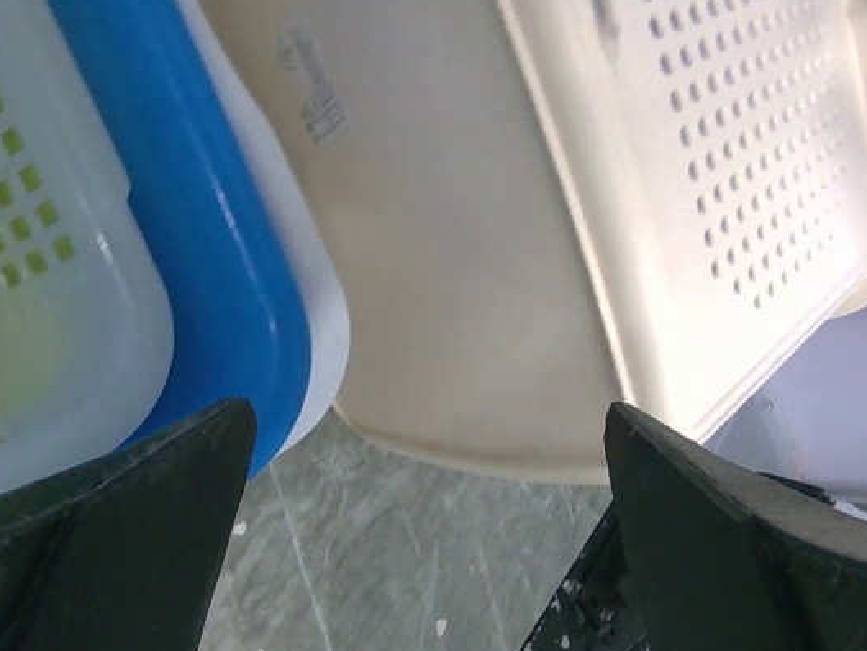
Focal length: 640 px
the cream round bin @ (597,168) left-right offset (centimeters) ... right by 3.7
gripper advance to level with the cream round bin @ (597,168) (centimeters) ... 6.4
